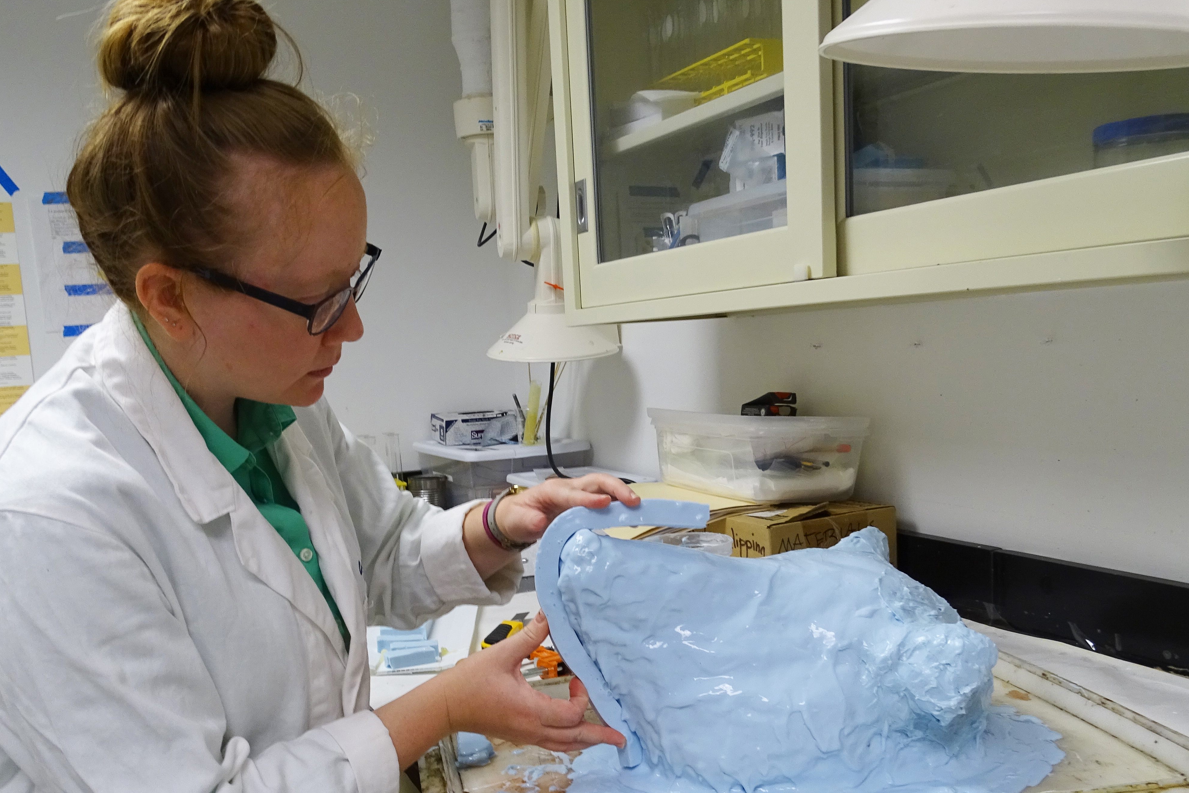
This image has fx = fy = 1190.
The camera depth at the cardboard box at (808, 527) is 5.0 feet.
The clear plastic storage bin at (759, 454) and the cardboard box at (808, 527) are 0.4 feet apart.
The distance between the camera and the clear plastic storage bin at (759, 454) comes out to 5.2 feet.
Along the camera's viewing axis, the black-framed eyeglasses are 3.5 feet out.
The depth of the surface at (967, 392) is 4.9 feet.
The distance between the camera and the surface at (234, 239) comes out to 3.3 feet.
Comparing the surface at (233, 107) with the surface at (803, 458), the object at greater depth is the surface at (803, 458).
